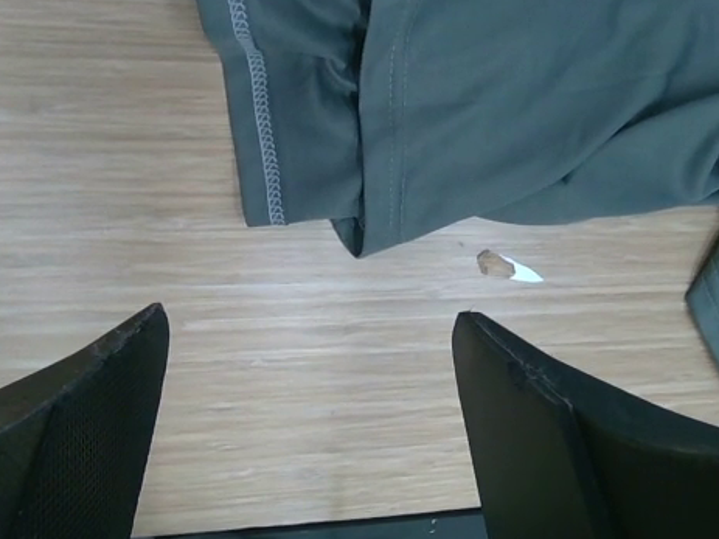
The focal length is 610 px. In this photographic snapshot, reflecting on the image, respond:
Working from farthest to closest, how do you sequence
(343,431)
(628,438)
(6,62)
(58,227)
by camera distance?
(343,431), (58,227), (6,62), (628,438)

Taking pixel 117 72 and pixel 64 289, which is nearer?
pixel 117 72

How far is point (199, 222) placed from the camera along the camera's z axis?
0.917 ft

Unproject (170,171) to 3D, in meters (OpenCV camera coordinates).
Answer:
(-0.086, -0.044, 0.270)

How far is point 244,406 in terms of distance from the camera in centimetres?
31.0

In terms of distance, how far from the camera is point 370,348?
31.6 cm

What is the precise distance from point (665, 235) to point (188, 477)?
283mm

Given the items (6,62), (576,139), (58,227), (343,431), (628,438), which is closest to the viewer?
(628,438)

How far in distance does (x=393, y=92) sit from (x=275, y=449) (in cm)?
19.1

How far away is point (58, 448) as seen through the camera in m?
0.083

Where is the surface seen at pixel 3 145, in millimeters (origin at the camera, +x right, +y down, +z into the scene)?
(-154, -54, 252)

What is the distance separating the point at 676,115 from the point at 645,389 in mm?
158

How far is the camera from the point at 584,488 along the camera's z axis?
3.17 inches

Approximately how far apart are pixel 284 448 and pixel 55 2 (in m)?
0.237

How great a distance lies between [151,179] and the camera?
0.270m

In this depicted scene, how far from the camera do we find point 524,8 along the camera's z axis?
11.07 inches

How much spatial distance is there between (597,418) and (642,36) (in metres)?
0.273

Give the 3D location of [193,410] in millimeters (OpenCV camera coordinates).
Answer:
(-84, 71, 306)

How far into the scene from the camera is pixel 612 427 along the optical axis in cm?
7.9

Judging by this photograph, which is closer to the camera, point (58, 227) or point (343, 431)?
point (58, 227)

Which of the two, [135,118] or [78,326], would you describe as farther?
[78,326]

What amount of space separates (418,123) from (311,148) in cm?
5.2

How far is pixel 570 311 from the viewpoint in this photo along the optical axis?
334 mm
